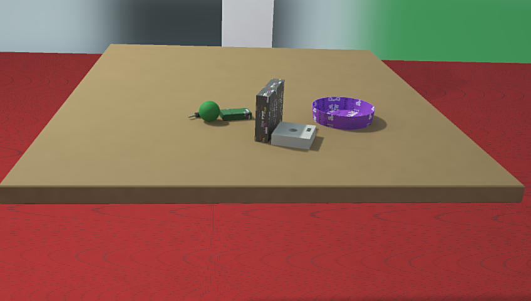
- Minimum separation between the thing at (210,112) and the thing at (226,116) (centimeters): 0.7 centimeters
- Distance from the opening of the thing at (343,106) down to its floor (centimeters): 2.5 centimeters
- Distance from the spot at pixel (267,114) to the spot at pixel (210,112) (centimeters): 13.6 centimeters
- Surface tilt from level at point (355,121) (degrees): 82 degrees
